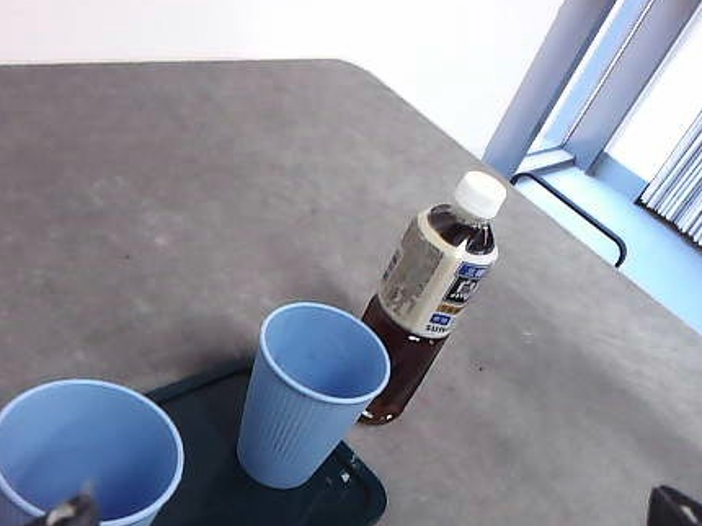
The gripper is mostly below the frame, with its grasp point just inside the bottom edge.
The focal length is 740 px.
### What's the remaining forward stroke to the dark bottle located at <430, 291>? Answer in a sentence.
The forward distance from the fingertips along the gripper's pointing direction to the dark bottle located at <430, 291> is 38.5 cm.

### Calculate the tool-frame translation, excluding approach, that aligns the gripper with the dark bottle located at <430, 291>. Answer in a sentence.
Aligning the claw with the dark bottle located at <430, 291> in the gripper's own frame takes 3.6 cm right and 8.0 cm down.

